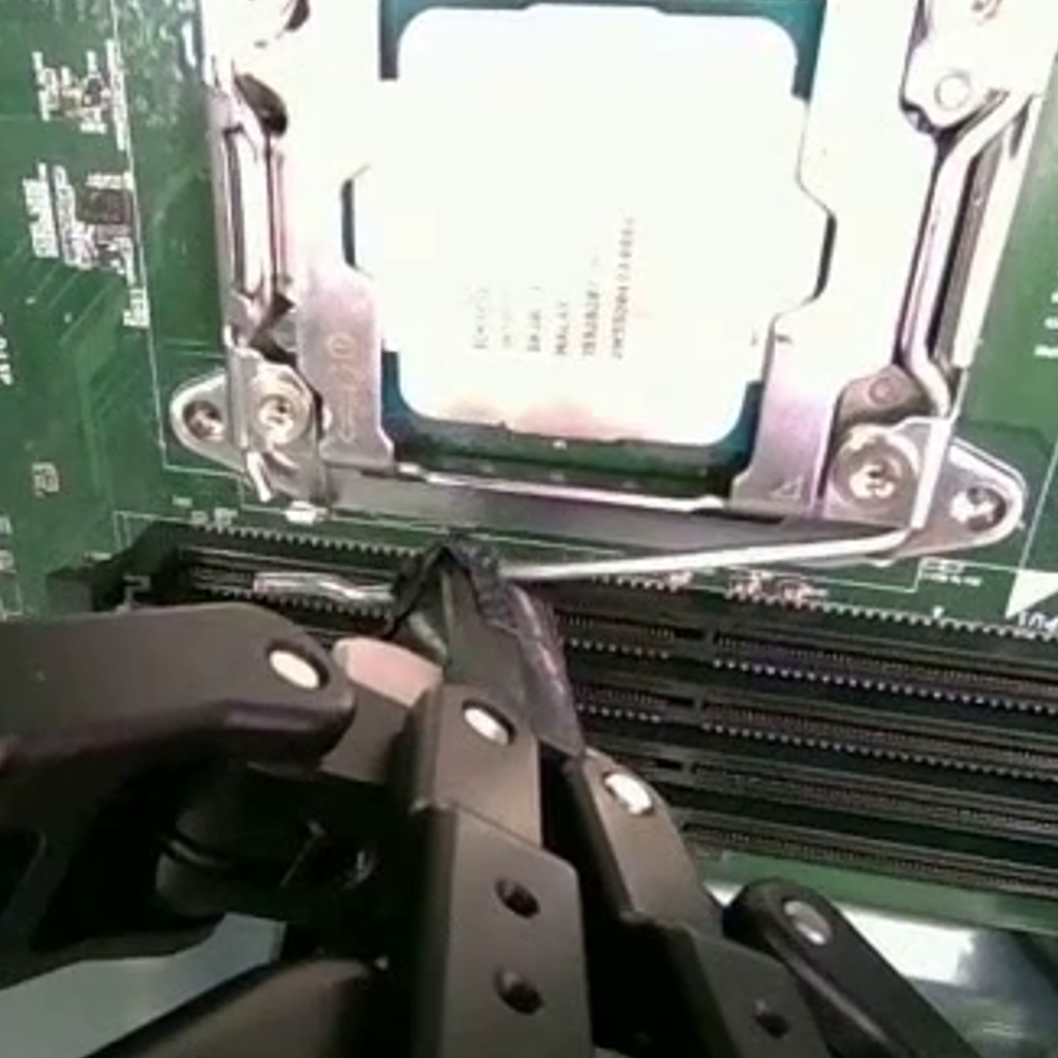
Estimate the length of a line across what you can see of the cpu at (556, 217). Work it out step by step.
Actual span ≈ 5.0 cm
Endpoints: (353, 199), (823, 241)
Apparent span = √((823 - 353)² + (241 - 199)²) = 472 px
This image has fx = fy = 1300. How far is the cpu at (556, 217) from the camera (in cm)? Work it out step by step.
Depth = focal length × actual span / apparent span = 1300 × 5.0 / 472 = 13.8 cm
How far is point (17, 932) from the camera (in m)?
0.102
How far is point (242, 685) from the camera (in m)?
0.110
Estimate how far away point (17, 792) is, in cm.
9.2
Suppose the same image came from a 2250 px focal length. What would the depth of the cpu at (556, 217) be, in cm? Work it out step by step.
Depth = focal length × actual span / apparent span = 2250 × 5.0 / 472 = 23.8 cm
